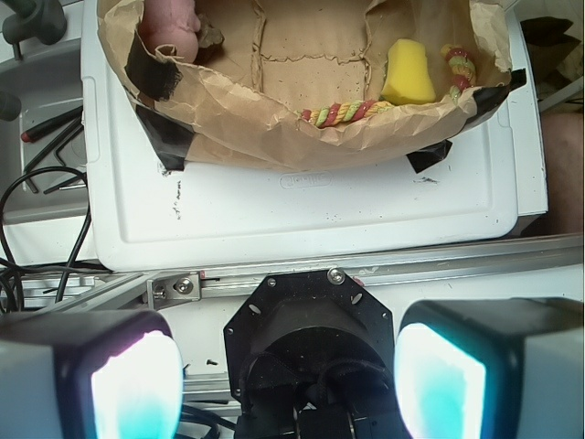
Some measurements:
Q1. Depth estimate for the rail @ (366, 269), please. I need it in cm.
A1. 28.2 cm

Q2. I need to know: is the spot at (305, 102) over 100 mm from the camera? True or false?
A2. True

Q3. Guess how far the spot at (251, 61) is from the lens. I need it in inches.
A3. 11.2 in

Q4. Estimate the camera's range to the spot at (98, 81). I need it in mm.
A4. 296 mm

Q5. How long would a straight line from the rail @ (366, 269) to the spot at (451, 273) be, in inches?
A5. 3.2 in

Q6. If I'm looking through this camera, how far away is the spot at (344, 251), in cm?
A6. 28.5 cm

